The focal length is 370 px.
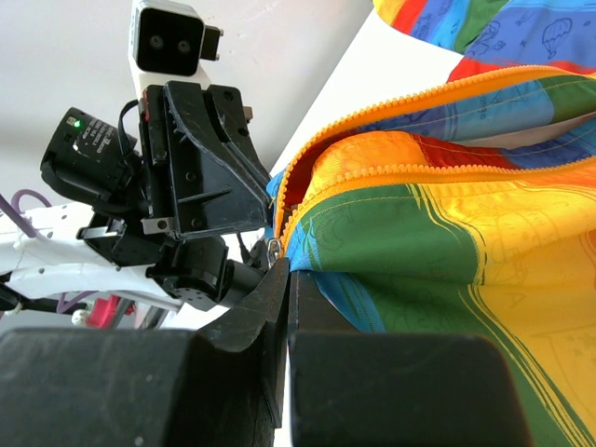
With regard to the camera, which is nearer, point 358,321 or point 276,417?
point 276,417

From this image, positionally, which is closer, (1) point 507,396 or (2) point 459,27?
(1) point 507,396

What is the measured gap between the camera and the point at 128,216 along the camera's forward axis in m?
0.329

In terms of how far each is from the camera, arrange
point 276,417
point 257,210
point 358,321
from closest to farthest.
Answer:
point 276,417, point 358,321, point 257,210

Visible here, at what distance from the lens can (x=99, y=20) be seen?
541mm

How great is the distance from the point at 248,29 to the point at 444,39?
1.144ft

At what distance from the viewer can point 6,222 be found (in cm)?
38.7

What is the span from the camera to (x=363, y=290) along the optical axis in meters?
0.139

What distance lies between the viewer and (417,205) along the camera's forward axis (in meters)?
0.148

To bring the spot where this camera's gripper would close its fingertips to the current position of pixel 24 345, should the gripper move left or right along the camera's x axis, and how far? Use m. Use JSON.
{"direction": "left", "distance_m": 0.020}

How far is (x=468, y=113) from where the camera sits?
17.4cm

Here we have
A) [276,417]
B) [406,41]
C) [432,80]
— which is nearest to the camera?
[276,417]

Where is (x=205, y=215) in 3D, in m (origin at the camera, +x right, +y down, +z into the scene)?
(-0.062, -0.003, 0.225)

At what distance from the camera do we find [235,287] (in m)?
0.461

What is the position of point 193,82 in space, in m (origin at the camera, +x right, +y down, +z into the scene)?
(-0.075, -0.092, 0.243)

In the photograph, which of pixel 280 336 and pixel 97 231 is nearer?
pixel 280 336

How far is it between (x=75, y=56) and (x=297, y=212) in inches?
23.17

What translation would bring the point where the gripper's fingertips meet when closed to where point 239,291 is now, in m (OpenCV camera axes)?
(-0.078, 0.071, 0.315)

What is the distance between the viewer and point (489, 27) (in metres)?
0.347

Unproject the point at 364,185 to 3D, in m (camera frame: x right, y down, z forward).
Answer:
(0.024, -0.014, 0.149)

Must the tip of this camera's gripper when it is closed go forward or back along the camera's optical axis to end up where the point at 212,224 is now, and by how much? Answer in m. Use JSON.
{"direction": "forward", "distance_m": 0.071}

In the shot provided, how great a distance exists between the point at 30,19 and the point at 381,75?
505mm

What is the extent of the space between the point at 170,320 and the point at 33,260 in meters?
0.453

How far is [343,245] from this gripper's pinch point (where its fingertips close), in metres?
0.025

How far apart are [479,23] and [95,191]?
0.392 m

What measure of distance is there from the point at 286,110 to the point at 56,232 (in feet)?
1.474

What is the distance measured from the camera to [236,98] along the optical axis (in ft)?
0.835
